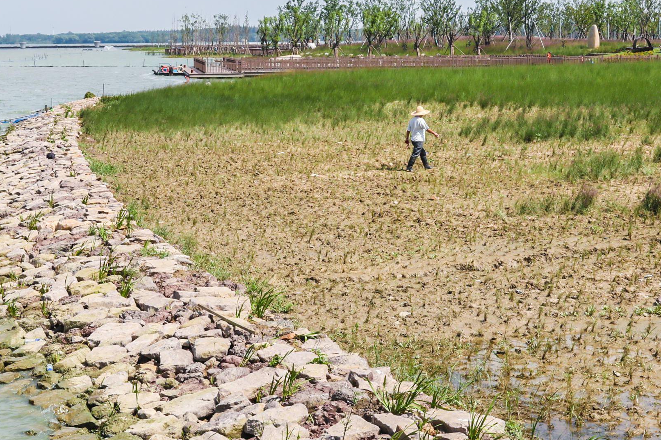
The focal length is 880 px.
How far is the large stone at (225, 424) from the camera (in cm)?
711.3
